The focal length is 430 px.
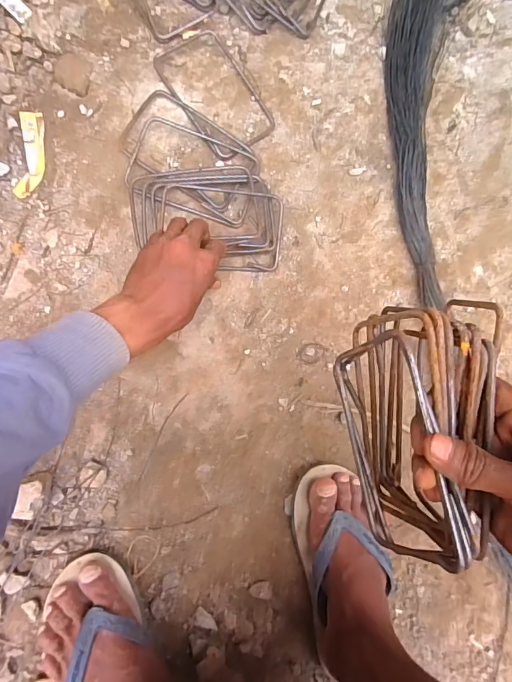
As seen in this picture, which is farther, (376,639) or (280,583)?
(280,583)

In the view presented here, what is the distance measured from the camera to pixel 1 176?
1.706ft

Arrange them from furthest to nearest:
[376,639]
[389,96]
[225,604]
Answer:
[389,96], [225,604], [376,639]

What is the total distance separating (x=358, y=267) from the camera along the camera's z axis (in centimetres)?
56.2

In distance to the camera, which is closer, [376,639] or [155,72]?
[376,639]

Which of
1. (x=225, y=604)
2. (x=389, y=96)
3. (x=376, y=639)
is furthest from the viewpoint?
(x=389, y=96)

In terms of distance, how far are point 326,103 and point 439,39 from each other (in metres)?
0.200

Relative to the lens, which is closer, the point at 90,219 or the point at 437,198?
the point at 90,219

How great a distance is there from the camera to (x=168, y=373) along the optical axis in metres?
0.510

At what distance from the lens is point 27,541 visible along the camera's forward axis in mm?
492

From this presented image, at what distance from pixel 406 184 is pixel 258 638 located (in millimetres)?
589

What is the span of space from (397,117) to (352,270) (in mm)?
210

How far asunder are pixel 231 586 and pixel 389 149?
0.594 metres

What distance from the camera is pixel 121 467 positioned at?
1.662 ft

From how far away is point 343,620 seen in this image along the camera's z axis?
0.446m

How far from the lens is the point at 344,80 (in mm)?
586

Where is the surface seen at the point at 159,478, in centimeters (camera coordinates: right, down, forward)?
(-11.3, 16.2, 51.0)

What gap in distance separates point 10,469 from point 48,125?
442 millimetres

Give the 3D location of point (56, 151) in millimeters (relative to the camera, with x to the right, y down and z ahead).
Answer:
(-244, -233, 531)

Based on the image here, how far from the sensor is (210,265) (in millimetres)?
419

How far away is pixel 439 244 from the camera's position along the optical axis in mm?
573

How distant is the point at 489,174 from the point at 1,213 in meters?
0.631

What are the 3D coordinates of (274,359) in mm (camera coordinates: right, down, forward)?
(24, 23, 541)
